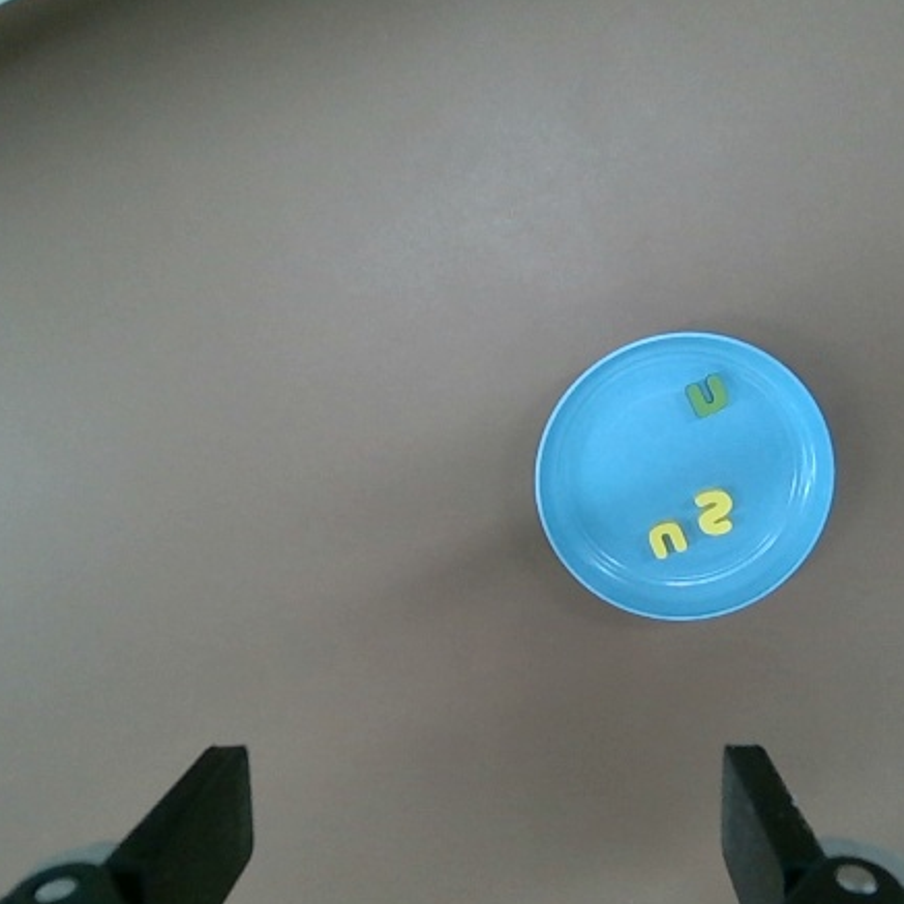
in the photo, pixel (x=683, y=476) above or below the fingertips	Above
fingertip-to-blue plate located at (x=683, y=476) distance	0.404 m
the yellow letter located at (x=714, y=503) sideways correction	Right by 0.129 m
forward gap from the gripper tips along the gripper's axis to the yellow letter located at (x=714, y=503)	0.386 m
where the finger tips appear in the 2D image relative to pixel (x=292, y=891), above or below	Above
